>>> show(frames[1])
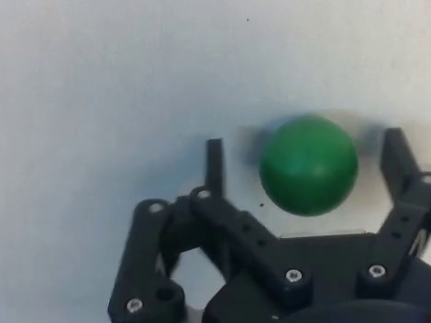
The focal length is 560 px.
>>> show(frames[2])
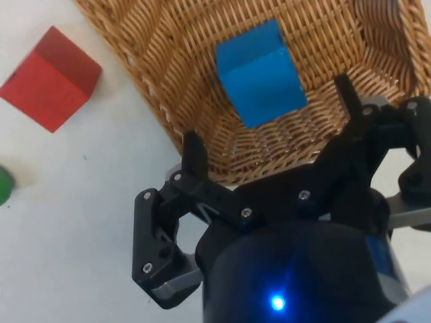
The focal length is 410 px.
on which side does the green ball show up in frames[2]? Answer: Left.
